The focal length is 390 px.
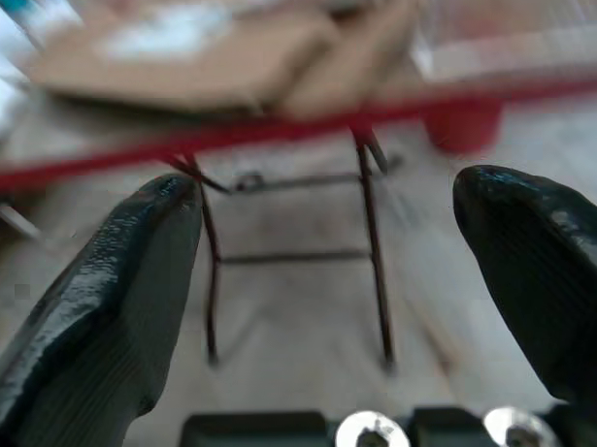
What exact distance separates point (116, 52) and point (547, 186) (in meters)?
0.327

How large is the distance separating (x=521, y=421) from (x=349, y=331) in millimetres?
860

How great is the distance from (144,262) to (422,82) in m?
0.168

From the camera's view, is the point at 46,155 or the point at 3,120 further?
the point at 3,120

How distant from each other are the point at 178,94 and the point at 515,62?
17.5 cm

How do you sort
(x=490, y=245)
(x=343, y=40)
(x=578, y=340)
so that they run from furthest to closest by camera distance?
(x=343, y=40), (x=490, y=245), (x=578, y=340)

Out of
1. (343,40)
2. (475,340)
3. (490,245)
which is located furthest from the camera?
(475,340)

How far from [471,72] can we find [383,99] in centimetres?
4.1

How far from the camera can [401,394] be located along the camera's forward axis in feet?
2.598

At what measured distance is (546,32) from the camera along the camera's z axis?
0.598 ft

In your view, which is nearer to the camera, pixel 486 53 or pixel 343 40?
pixel 486 53

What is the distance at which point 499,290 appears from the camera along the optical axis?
84 millimetres

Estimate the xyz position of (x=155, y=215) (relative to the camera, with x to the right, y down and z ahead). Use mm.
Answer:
(-26, -1, 71)

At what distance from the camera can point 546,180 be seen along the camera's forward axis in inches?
3.05

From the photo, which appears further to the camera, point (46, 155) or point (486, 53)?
point (46, 155)

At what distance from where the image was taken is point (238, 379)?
89.5 cm

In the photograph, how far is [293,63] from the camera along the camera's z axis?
8.41 inches

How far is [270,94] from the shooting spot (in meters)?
0.200

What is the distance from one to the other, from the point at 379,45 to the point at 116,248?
0.193m

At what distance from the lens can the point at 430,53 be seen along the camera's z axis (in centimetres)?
20.0

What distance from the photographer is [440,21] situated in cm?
21.8

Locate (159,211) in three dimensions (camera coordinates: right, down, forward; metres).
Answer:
(-0.026, -0.002, 0.072)

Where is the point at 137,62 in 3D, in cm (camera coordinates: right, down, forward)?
(-11.6, -11.6, 28.0)
